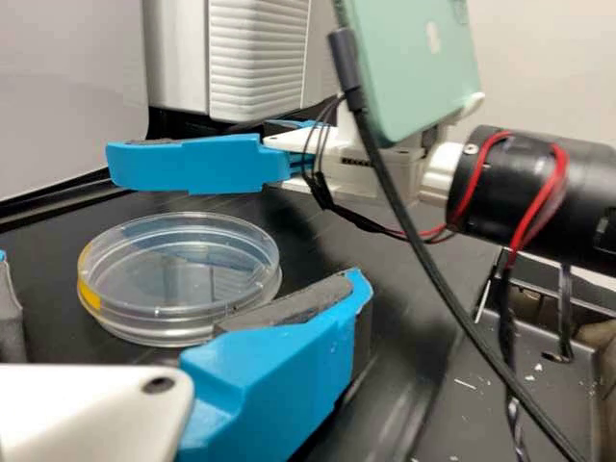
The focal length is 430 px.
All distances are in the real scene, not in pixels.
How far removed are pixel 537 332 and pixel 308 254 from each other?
0.354 m

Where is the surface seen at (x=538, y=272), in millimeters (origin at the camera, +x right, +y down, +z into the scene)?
(269, 51, 503)

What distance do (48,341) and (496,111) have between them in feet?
1.956

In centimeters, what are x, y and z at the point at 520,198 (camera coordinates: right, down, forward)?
(9.4, -1.3, 19.0)

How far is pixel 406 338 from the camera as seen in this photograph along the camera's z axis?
20.7 centimetres

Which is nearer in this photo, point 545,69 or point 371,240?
point 371,240

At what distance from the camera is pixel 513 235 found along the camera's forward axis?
0.649ft

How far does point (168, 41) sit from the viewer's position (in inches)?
14.81

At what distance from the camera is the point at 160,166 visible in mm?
254

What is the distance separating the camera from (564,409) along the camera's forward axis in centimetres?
39.4

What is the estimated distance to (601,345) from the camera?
465 millimetres

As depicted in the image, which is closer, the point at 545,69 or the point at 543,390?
the point at 543,390

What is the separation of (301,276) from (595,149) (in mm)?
153

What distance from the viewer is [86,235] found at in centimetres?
25.4

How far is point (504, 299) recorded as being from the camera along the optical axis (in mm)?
196

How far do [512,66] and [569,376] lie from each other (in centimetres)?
38.6

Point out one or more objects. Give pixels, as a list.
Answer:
- dish (182, 279)

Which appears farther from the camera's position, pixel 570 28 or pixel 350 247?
pixel 570 28
